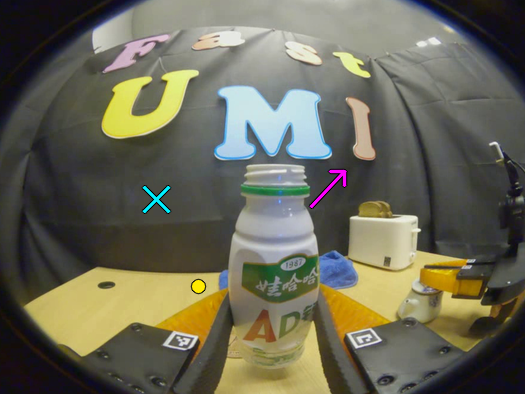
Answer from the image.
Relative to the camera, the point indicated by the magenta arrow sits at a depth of 57 cm.
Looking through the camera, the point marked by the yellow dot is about 41 cm away.
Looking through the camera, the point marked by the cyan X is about 47 cm away.
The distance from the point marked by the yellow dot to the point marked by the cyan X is 29 cm.
